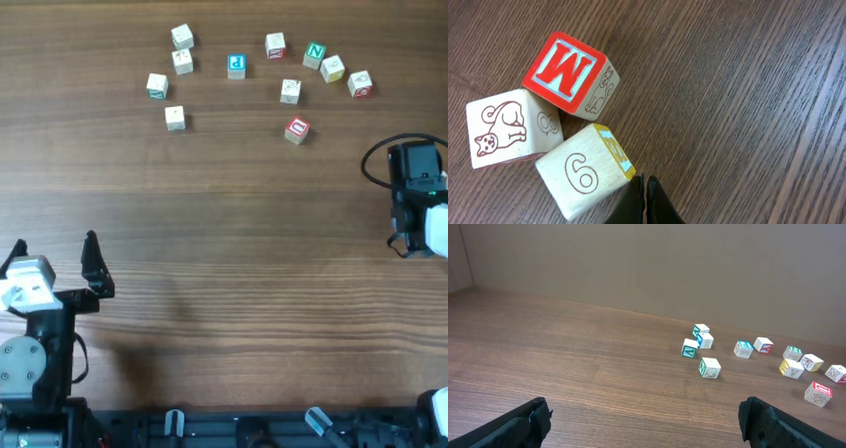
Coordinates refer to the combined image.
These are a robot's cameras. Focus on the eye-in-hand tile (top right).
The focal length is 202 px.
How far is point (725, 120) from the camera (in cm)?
11.1
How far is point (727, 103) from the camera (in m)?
0.11
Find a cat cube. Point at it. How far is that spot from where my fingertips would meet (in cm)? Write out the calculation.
Where the fingertips would meet: pixel (644, 185), depth: about 9.5 cm
Cat cube: pixel (507, 127), depth: about 8.8 cm
Forward = object depth - fingertip depth = 8.8 - 9.5 = -0.7 cm
Right of the fingertips: about -6.1 cm
Down from the fingertips: about -2.8 cm
Straight-line distance = sqrt(forward^2 + right^2 + down^2) = sqrt((-0.7)^2 + (-6.1)^2 + (-2.8)^2) = 6.7 cm
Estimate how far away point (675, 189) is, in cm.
10.8
